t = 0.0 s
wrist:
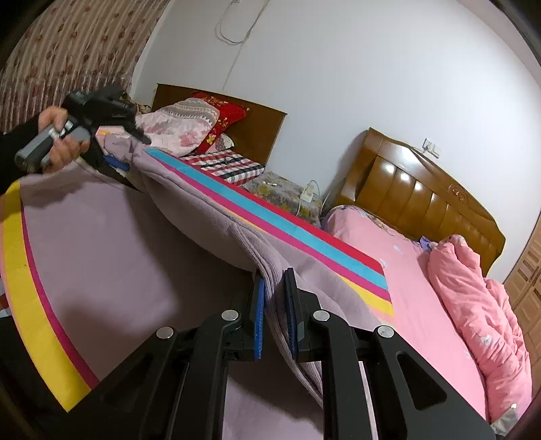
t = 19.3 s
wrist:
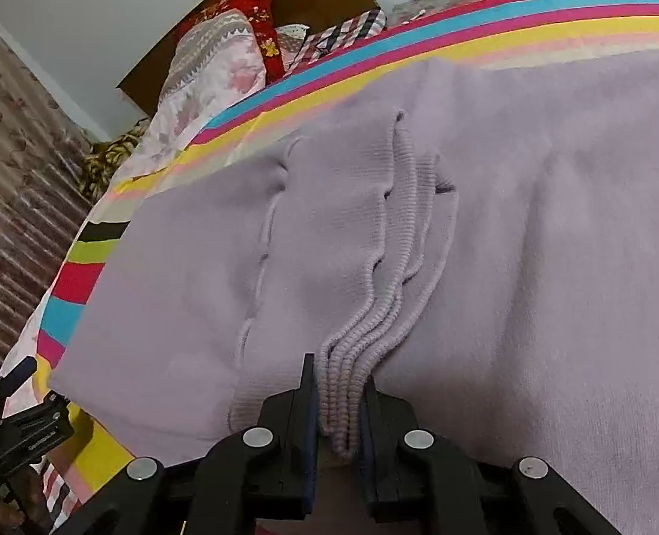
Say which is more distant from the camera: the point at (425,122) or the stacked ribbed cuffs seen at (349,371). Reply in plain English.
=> The point at (425,122) is farther.
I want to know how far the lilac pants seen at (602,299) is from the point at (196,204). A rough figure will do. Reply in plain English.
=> Roughly 0.2 m in a straight line.
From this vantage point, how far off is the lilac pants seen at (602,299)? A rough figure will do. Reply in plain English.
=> 0.1 m from the camera.
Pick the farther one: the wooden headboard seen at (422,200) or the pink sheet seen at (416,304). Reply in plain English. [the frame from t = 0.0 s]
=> The wooden headboard, by depth.
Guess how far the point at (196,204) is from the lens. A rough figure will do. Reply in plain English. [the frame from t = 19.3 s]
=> The camera is 0.2 m from the point at (196,204).
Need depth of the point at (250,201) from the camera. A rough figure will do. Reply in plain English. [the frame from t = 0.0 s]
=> 0.6 m from the camera.
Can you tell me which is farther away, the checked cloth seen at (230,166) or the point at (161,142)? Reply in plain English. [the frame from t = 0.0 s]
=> The checked cloth seen at (230,166), it's more distant.
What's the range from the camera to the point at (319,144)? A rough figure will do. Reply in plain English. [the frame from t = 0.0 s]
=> Looks like 1.5 m.
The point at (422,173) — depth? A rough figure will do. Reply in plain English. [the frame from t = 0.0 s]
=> Around 1.2 m.
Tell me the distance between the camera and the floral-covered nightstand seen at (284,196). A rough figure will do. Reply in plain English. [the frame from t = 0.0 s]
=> 1.3 m from the camera.
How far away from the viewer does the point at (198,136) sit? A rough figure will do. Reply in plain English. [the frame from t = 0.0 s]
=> Close to 1.2 m.
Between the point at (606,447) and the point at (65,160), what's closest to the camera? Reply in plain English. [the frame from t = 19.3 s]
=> The point at (606,447) is closer.
